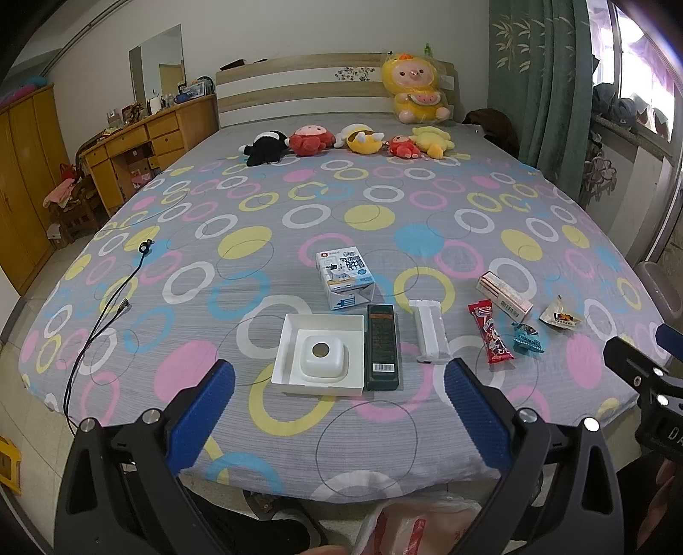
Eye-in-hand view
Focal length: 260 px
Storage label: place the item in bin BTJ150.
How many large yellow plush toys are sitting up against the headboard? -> There is one.
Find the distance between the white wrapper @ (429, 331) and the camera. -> about 31.8cm
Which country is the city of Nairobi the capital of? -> Kenya
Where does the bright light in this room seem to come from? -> The window on the right
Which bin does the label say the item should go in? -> The item should go in bin BTJ150.
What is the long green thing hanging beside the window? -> A curtain
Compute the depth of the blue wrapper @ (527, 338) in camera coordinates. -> about 28.5cm
